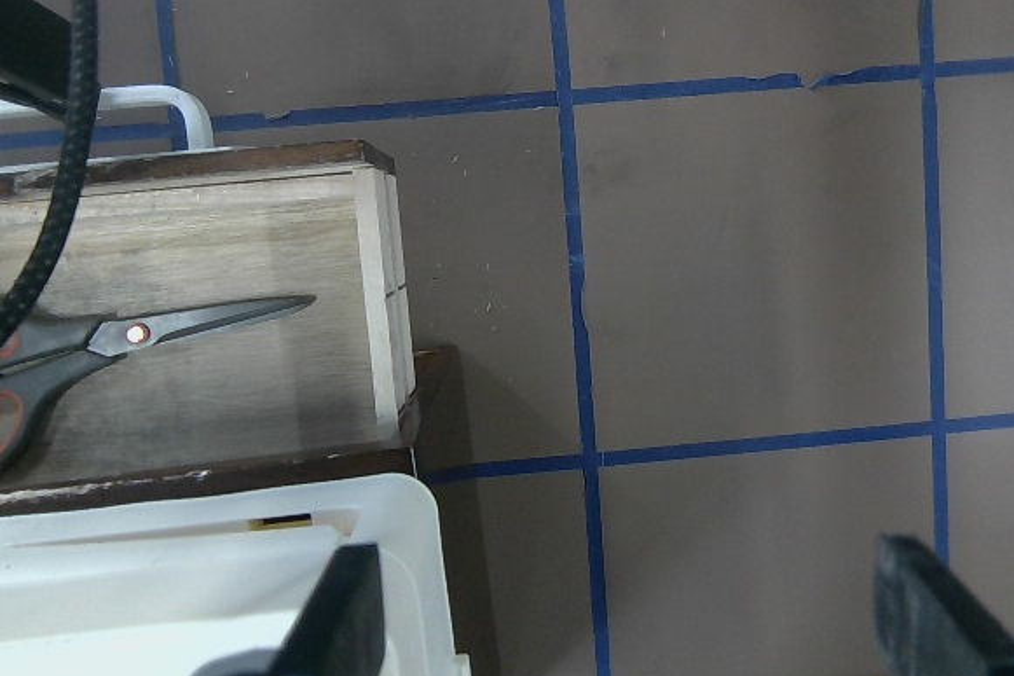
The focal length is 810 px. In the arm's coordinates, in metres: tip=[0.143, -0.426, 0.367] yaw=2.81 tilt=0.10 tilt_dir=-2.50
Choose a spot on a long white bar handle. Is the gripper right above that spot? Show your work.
Long white bar handle: at (117, 96)
Going straight down, the gripper lands at: (554, 341)
Error right in the image: about -0.203 m
Error up in the image: about 0.135 m
Image right, in the arm's axes = (cos(yaw), sin(yaw)) = (cos(2.81), sin(2.81)) = (-0.946, 0.326)
Image up, in the arm's axes = (-sin(yaw), cos(yaw)) = (-0.326, -0.946)
Move = error right * image right + error up * image up = -0.203 * (-0.946, 0.326) + 0.135 * (-0.326, -0.946) = (0.148, -0.194) m
Goal = tip + move = (0.143, -0.426) + (0.148, -0.194) = (0.291, -0.620) m
Distance to move = sqrt(0.148^2 + (-0.194)^2) = 0.244 m
Lined up (within 0.02 m)? 0.244 >= 0.02, so no
